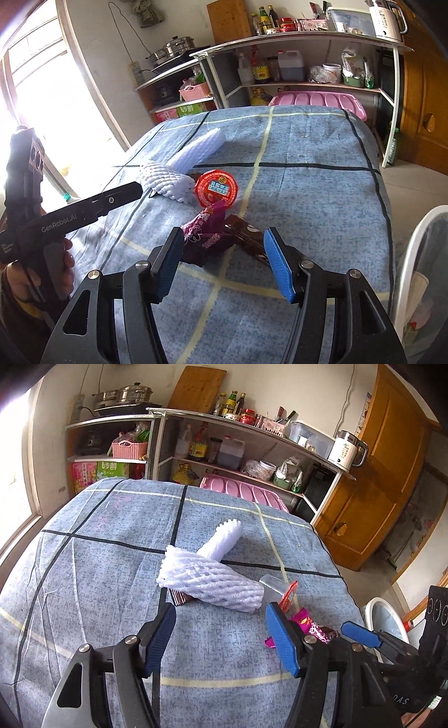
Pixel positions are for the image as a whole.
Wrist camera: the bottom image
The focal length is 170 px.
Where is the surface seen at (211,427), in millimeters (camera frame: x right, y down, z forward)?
(-71, -888, 907)

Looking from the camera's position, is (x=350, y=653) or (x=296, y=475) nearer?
(x=350, y=653)

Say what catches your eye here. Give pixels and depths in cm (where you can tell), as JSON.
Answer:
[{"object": "wooden door", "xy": [384, 476]}, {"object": "kettle", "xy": [347, 451], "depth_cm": 59.5}, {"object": "blue checked bedspread", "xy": [98, 588], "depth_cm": 15.2}, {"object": "magenta snack wrapper", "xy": [305, 623], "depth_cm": 15.7}, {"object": "red lid", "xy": [287, 595], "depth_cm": 17.7}, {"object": "white bin", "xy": [384, 616]}]

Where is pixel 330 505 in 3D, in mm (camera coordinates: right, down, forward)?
(767, -388, 1002)

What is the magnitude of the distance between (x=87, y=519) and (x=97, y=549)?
0.287 feet

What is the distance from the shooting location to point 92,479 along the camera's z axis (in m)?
0.834

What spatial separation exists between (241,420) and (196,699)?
4.022 ft

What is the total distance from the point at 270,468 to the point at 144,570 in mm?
1139

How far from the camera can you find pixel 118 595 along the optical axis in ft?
0.516

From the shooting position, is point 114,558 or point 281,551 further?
point 281,551

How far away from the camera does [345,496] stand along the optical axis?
36.47 inches

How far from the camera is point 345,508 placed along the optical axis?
3.211ft

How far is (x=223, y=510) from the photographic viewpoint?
0.332 metres

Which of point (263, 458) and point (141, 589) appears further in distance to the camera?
point (263, 458)

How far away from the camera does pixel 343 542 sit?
1171mm

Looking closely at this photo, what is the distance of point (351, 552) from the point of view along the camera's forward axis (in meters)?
1.222

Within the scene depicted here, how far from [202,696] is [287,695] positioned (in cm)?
8.8

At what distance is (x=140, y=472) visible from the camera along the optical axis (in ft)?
3.047
